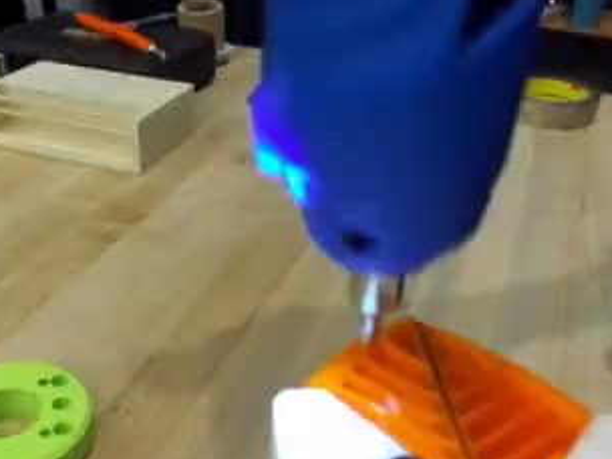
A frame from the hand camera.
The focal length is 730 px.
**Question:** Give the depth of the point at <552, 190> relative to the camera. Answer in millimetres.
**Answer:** 678mm

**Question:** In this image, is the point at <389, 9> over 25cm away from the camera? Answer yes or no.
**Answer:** no

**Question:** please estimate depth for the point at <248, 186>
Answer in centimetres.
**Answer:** 65.6cm

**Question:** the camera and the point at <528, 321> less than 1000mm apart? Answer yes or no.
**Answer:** yes

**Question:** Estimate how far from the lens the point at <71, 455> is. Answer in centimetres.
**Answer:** 34.6cm

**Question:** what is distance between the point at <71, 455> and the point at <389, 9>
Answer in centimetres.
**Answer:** 30.6cm

